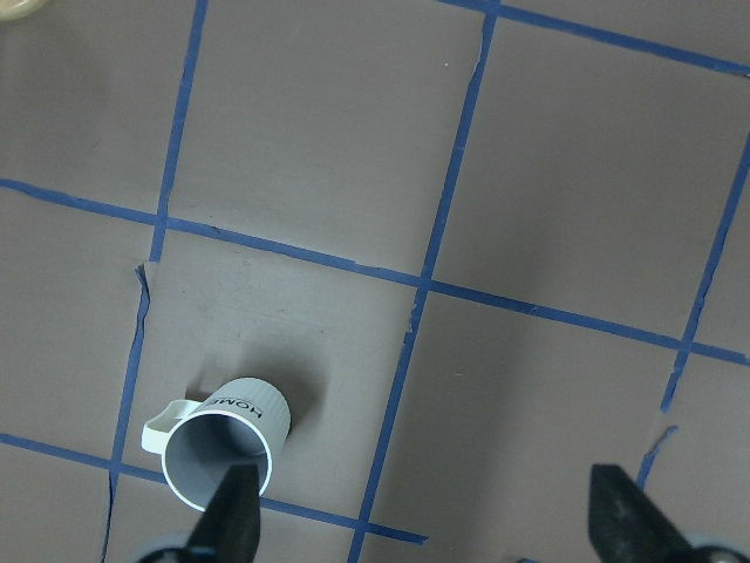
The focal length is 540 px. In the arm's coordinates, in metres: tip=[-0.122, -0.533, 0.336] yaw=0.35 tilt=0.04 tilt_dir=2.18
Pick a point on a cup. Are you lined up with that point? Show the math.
Cup: at (223, 445)
Going straight down, the gripper lands at: (399, 321)
Gap right in the picture ~ -0.165 m
Gap up in the picture ~ -0.113 m
Picture right, in the arm's axes = (cos(yaw), sin(yaw)) = (cos(0.35), sin(0.35)) = (0.939, 0.343)
Picture up, in the arm's axes = (-sin(yaw), cos(yaw)) = (-0.343, 0.939)
Move = gap right * picture right + gap up * picture up = -0.165 * (0.939, 0.343) + (-0.113) * (-0.343, 0.939) = (-0.116, -0.163) m
New position = tip + move = (-0.122, -0.533) + (-0.116, -0.163) = (-0.238, -0.696) m
Distance to move = sqrt((-0.116)**2 + (-0.163)**2) = 0.200 m
Lined up (within 0.02 m)? 0.200 >= 0.02, so no
